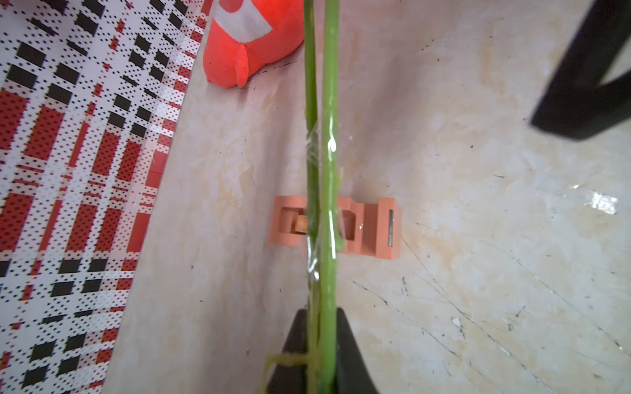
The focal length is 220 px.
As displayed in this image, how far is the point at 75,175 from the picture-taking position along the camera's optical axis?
1.085 feet

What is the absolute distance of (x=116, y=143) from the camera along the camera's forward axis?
14.73 inches

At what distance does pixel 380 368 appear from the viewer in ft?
0.64

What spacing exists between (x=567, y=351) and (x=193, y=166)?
458 millimetres

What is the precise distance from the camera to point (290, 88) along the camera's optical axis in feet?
1.02

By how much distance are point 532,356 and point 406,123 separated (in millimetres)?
203

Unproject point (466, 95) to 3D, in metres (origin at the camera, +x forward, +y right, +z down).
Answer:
(0.214, 0.142, -0.090)

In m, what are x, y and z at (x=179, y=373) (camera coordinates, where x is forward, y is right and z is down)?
(0.288, -0.181, 0.218)

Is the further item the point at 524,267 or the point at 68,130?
the point at 68,130

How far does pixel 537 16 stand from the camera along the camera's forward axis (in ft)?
0.67

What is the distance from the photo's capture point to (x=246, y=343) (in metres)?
0.26

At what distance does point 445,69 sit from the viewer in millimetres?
228

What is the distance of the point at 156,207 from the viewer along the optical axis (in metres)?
0.39

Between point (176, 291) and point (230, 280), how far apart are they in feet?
0.34

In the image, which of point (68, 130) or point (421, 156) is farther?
point (68, 130)

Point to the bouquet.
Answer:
(329,101)

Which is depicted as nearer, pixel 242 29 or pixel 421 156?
pixel 421 156

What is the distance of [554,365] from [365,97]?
0.27 metres
